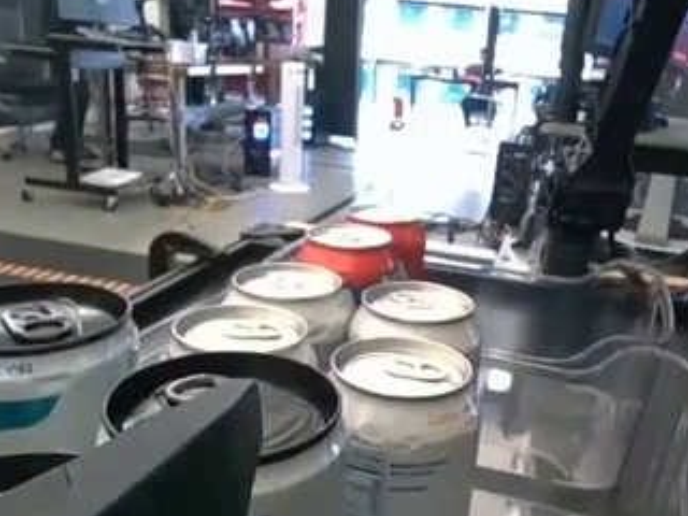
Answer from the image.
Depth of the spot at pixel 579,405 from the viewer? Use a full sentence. The camera depth at the spot at pixel 579,405 is 0.40 metres.
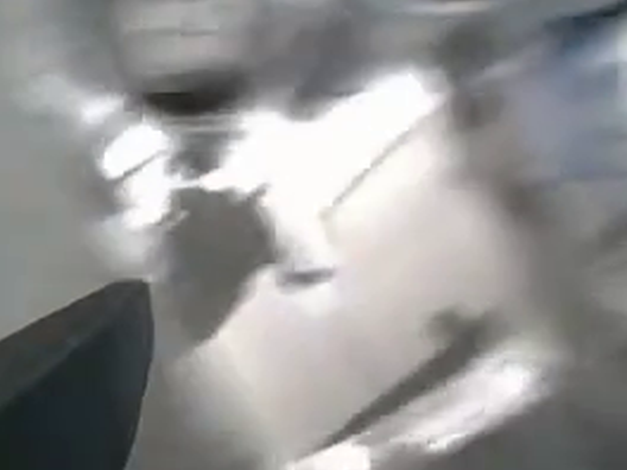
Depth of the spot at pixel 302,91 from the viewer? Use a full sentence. The camera depth at the spot at pixel 302,91 is 0.35 metres.
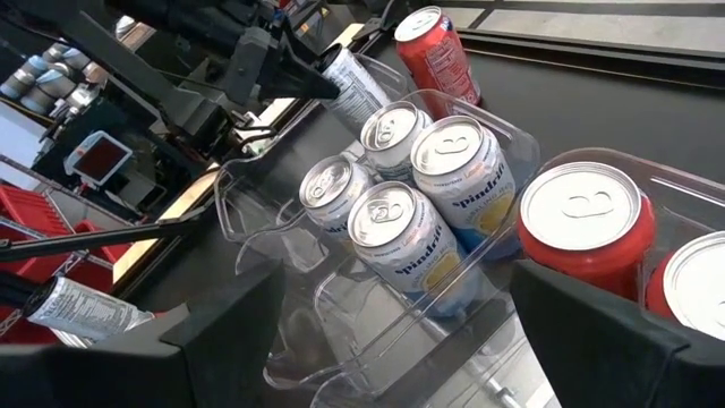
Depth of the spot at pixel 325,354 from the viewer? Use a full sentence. The camera depth at the spot at pixel 325,354 is 0.37 metres.
